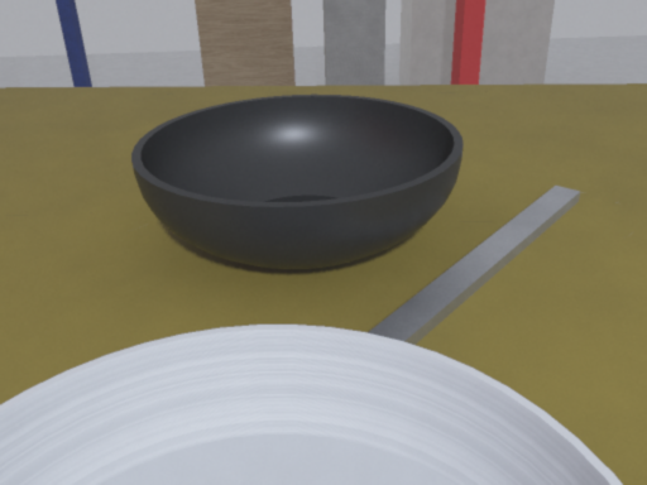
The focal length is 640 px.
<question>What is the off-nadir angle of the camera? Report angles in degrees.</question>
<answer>62°</answer>
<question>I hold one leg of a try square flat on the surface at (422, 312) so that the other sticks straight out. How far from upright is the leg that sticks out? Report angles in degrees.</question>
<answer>0°</answer>
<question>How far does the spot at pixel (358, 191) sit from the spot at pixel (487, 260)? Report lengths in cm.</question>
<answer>8 cm</answer>
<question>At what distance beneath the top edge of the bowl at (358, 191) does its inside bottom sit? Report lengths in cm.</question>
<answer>4 cm</answer>
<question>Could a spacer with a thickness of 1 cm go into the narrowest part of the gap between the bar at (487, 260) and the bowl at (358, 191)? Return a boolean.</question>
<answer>true</answer>
